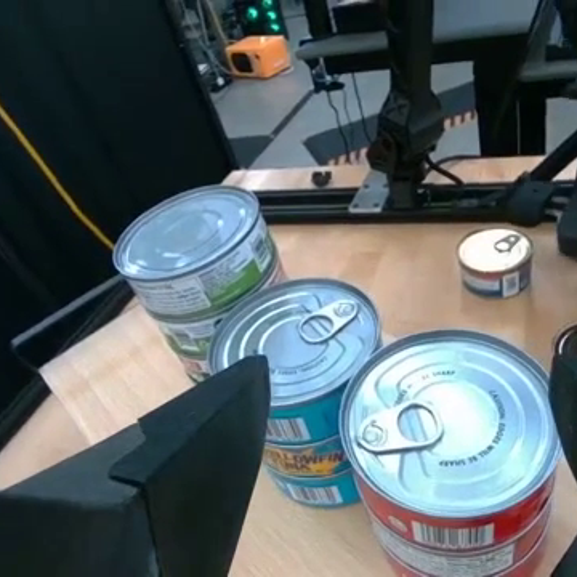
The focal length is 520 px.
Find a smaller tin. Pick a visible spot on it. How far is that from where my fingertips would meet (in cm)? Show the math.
Where the fingertips would meet: pixel (403, 385), depth ≈ 11.0 cm
Smaller tin: pixel (496, 249), depth ≈ 60.6 cm
Ahead = object depth - fingertip depth = 60.6 - 11.0 = 49.6 cm
Right of the fingertips ≈ 15.4 cm
Down from the fingertips ≈ -7.2 cm
Straight-line distance = √(ahead² + right² + down²) = √(49.6² + 15.4² + (-7.2)²) = 52.4 cm
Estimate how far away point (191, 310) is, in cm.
27.9
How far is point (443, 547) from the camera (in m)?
0.192
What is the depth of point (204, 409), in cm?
8.0
